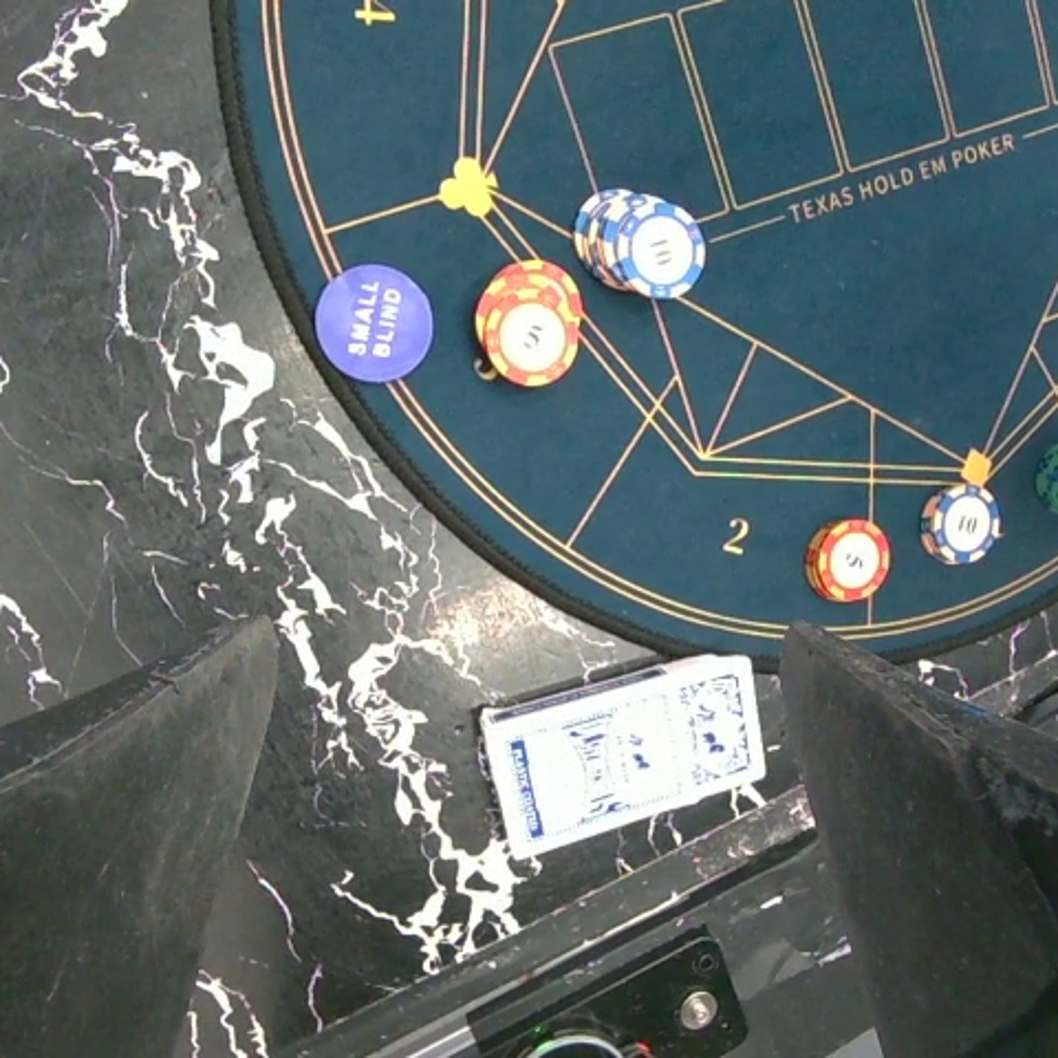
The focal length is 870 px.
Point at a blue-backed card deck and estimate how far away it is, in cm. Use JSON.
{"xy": [594, 759], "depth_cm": 39.2}
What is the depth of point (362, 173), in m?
0.352
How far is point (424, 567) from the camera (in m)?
0.382
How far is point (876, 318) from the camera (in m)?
0.421
